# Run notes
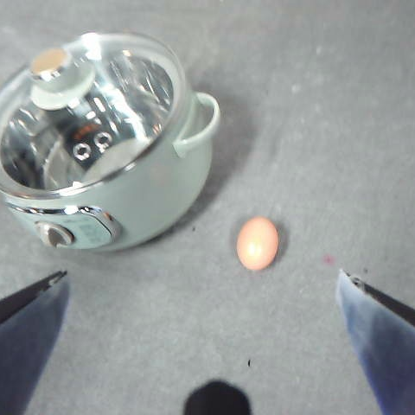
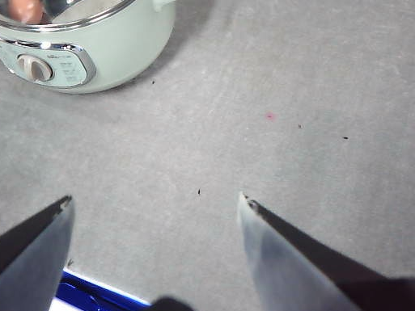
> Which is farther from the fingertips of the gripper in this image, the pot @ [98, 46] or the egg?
the egg
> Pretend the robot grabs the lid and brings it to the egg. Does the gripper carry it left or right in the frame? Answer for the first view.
right
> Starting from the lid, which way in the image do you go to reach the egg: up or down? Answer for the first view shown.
down
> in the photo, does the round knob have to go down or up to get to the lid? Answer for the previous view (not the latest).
up
